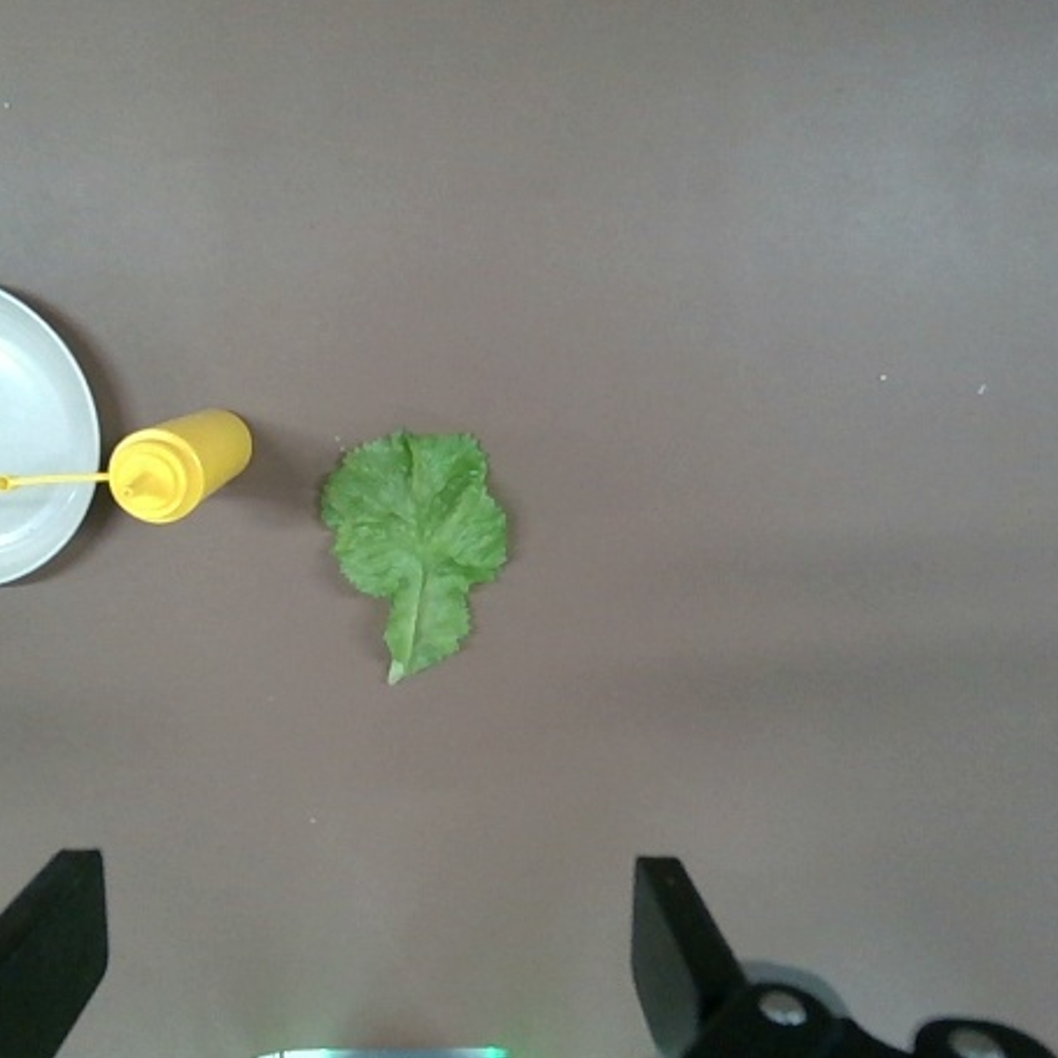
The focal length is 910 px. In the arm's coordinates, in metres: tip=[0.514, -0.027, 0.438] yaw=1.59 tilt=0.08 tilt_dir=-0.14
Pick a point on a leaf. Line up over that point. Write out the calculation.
Leaf: at (413, 516)
Going straight down, the gripper lands at: (421, 514)
Gap right in the picture ≈ -0.005 m
Gap up in the picture ≈ -0.002 m
Picture right, in the arm's axes = (cos(yaw), sin(yaw)) = (cos(1.59), sin(1.59)) = (-0.019, 1.000)
Picture up, in the arm's axes = (-sin(yaw), cos(yaw)) = (-1.000, -0.019)
Move = gap right × picture right + gap up × picture up = -0.005 × (-0.019, 1.000) + (-0.002) × (-1.000, -0.019) = (0.002, -0.005) m
Goal = tip + move = (0.514, -0.027) + (0.002, -0.005) = (0.516, -0.032) m
Length of the move = √(0.002² + (-0.005)²) = 0.005 m
Lined up to begin with (within 0.02 m)? 0.005 < 0.02, so yes
